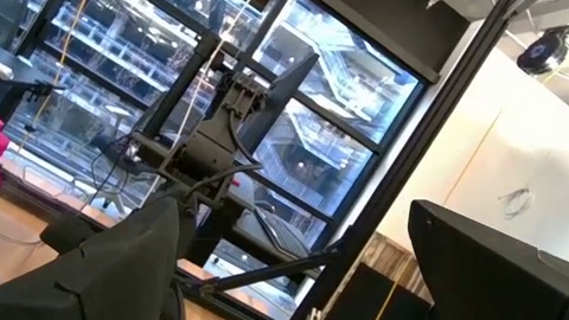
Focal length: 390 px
Depth of the spot at (332, 164) from the viewer? In centimeters, please. Answer in JSON. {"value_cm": 329}
Depth of the spot at (392, 12) from the viewer? In centimeters, please. Answer in JSON. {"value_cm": 310}
Depth of the spot at (387, 80) from the viewer? In centimeters, please. Answer in JSON. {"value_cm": 324}
Depth of the spot at (528, 159) from the viewer? In centimeters, please. Answer in JSON. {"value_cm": 250}
Depth of the spot at (313, 101) from the viewer? In centimeters, please. Answer in JSON. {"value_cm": 319}
